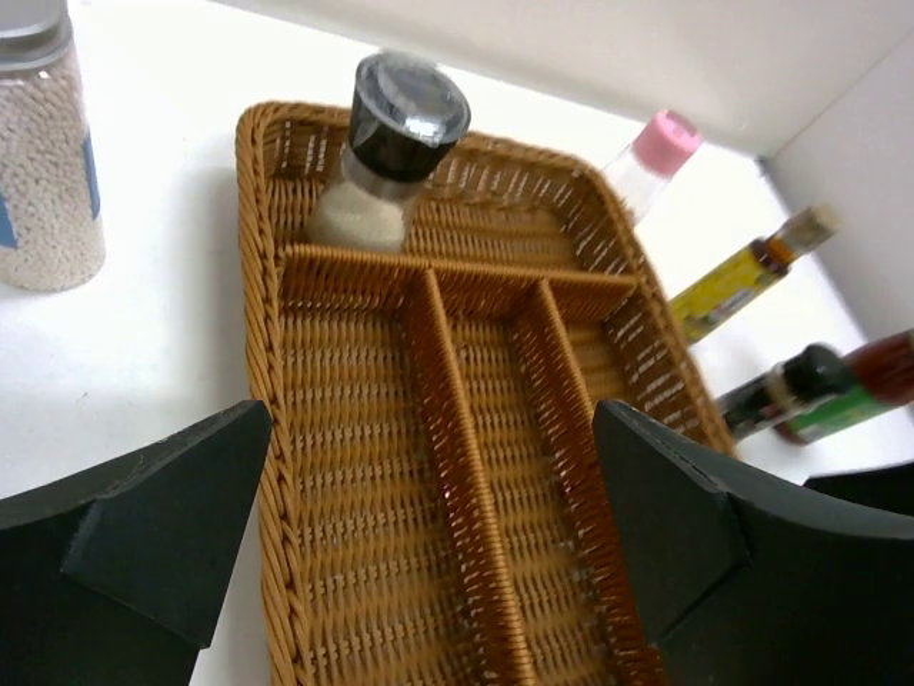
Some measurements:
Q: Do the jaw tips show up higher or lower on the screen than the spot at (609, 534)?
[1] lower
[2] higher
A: [2] higher
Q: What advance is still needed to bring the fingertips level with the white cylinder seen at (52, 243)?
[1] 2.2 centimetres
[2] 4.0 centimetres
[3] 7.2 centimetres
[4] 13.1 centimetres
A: [4] 13.1 centimetres
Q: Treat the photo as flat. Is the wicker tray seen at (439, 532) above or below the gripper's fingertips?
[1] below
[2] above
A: [1] below
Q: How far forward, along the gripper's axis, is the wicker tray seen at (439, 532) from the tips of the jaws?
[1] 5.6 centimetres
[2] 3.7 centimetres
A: [2] 3.7 centimetres
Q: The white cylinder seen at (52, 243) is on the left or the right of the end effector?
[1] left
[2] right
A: [1] left
